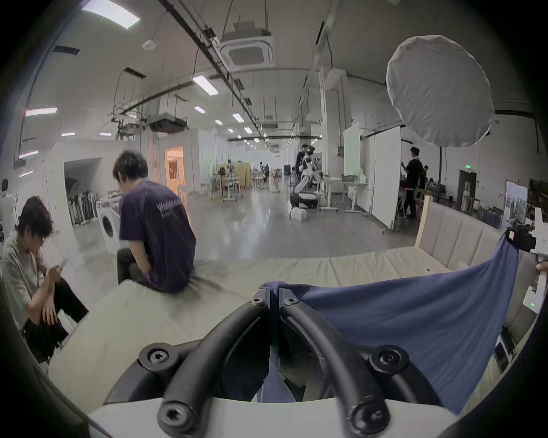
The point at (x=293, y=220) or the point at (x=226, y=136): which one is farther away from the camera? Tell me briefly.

The point at (x=226, y=136) is the more distant one.

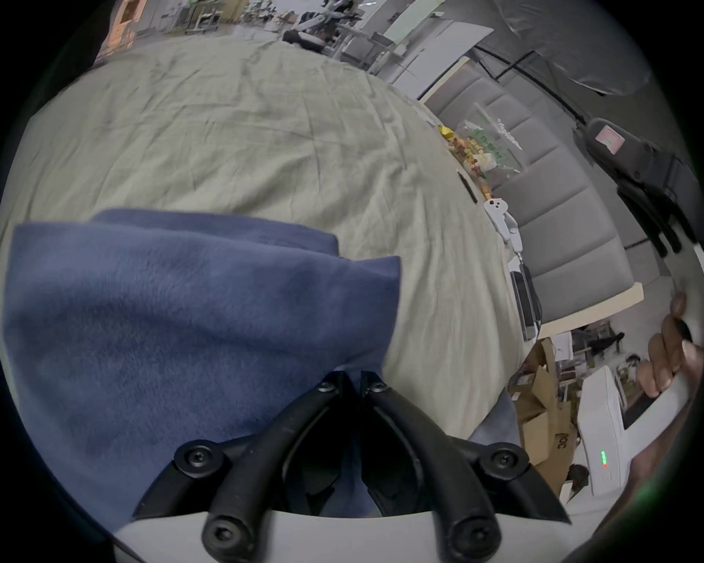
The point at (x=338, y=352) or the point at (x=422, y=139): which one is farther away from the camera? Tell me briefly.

The point at (x=422, y=139) is the more distant one.

